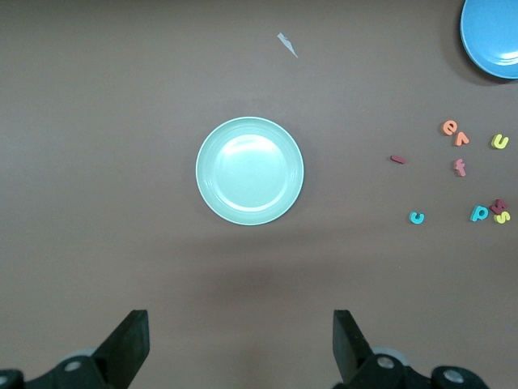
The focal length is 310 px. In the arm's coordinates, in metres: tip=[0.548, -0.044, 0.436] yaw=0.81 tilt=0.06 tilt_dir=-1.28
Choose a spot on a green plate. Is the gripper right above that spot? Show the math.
Green plate: pixel (249, 170)
Spot straight below the gripper: (262, 199)
Offset right in the picture ≈ -0.024 m
Offset up in the picture ≈ 0.054 m
Picture right, in the arm's axes = (cos(yaw), sin(yaw)) = (cos(0.81), sin(0.81)) = (0.689, 0.724)
Picture up, in the arm's axes = (-sin(yaw), cos(yaw)) = (-0.724, 0.689)
Move = offset right × picture right + offset up × picture up = -0.024 × (0.689, 0.724) + 0.054 × (-0.724, 0.689) = (-0.056, 0.020) m
Target = tip + move = (0.548, -0.044) + (-0.056, 0.020) = (0.492, -0.024) m
Distance to move = √((-0.056)² + 0.020²) = 0.059 m
Lined up (within 0.02 m)? 0.059 ≥ 0.02, so no
